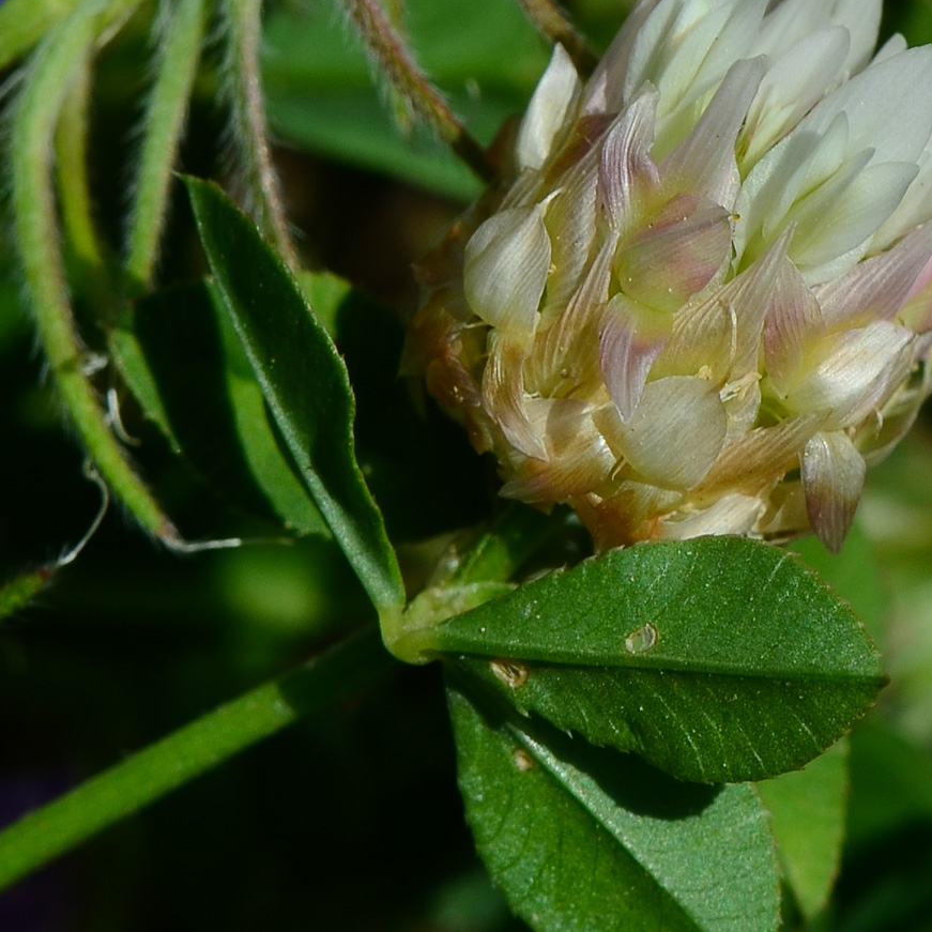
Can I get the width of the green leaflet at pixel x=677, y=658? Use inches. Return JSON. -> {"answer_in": 0.3}
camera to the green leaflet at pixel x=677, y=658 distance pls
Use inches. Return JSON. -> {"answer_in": 3.5}
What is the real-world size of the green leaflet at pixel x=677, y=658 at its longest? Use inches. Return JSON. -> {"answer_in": 0.6}
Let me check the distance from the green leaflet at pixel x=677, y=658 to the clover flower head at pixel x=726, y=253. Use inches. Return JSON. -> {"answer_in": 0.6}
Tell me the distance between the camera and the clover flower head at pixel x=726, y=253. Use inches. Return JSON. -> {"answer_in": 3.5}
